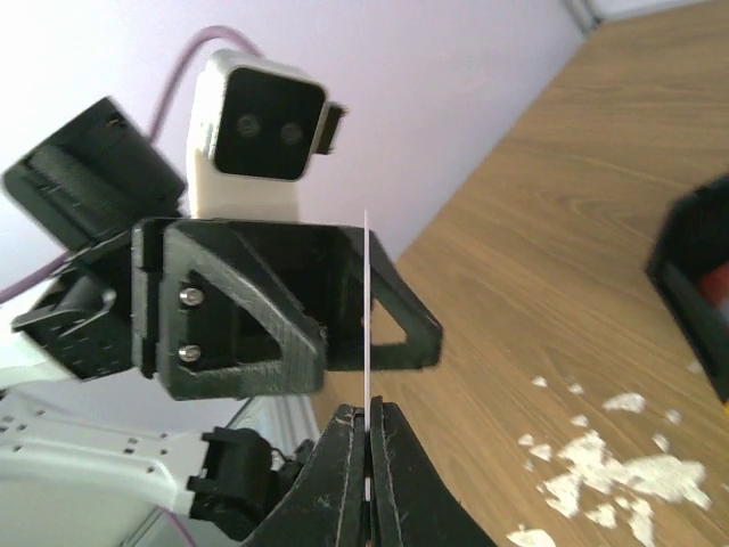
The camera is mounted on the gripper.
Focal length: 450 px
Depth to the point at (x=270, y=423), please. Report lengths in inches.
27
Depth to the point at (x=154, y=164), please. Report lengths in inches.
9
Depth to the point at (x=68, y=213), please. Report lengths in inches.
9
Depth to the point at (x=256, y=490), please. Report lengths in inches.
17
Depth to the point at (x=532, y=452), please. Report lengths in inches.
14
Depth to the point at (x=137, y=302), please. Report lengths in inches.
7
